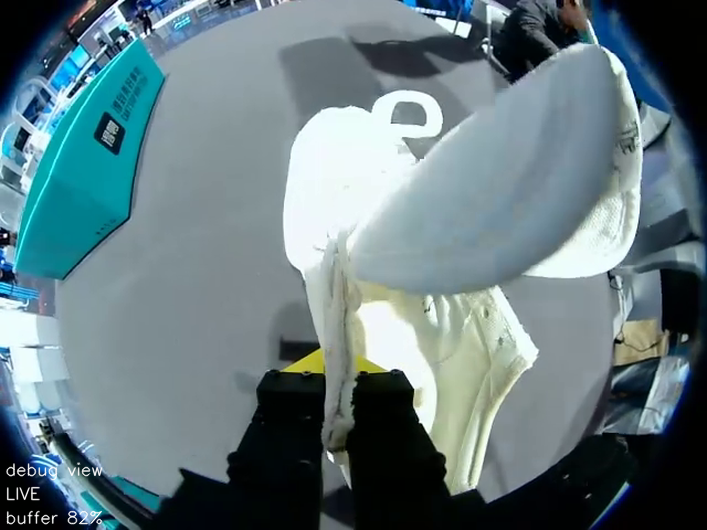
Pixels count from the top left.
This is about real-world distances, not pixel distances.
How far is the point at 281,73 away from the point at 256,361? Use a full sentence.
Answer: Measured in 3D, the distance from the point at 281,73 to the point at 256,361 is 34.6cm.
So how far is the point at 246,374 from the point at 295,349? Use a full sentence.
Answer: The 3D distance between the point at 246,374 and the point at 295,349 comes to 5.1cm.
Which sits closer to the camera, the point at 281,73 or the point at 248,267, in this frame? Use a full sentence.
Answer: Of the point at 281,73 and the point at 248,267, the camera is closer to the point at 248,267.
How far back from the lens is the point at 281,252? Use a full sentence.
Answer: The estimated depth of the point at 281,252 from the camera is 18.6cm.
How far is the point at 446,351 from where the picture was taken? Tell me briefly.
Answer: The point at 446,351 sits 15.9cm from the camera.
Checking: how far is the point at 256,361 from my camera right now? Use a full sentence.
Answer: From where the picture was taken, the point at 256,361 is about 17.1cm away.
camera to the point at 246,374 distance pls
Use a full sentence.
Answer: The distance between the lens and the point at 246,374 is 16.9cm.
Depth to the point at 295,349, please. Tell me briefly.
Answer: The point at 295,349 appears at a camera distance of 17.3cm.
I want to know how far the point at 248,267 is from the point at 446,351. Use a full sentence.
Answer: The distance from the point at 248,267 to the point at 446,351 is 17.4cm.
